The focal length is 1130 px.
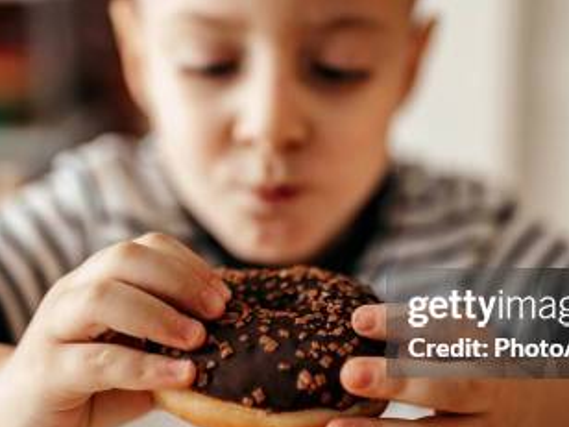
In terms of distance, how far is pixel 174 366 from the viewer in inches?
14.4

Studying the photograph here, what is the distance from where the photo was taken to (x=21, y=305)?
1.66ft

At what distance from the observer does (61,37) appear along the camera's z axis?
1.88 metres

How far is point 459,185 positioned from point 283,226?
28 centimetres

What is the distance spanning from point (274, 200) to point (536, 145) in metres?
1.43

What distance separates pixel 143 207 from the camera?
2.26 ft

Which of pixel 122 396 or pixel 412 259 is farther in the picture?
pixel 412 259

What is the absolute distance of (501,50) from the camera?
1.78 m

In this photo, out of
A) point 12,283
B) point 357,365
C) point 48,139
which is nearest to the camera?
point 357,365

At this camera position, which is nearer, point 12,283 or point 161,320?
point 161,320

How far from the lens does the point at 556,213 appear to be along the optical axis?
1.92 m

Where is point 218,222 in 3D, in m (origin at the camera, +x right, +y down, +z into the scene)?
(-0.03, 0.00, 0.60)

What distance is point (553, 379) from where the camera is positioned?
404 mm

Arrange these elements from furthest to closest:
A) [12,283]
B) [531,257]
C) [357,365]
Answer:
[531,257] → [12,283] → [357,365]

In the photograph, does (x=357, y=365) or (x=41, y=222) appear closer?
(x=357, y=365)

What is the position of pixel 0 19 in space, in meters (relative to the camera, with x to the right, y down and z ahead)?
(-0.49, -0.33, 1.94)

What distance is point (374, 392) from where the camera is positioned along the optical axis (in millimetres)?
361

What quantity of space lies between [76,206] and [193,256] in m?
0.32

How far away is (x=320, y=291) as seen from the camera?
0.40m

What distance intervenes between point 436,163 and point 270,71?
131cm

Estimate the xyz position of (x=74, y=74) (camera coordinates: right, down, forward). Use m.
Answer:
(-0.36, -0.24, 1.93)

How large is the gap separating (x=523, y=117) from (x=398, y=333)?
62.4 inches

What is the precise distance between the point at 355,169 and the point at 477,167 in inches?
48.9
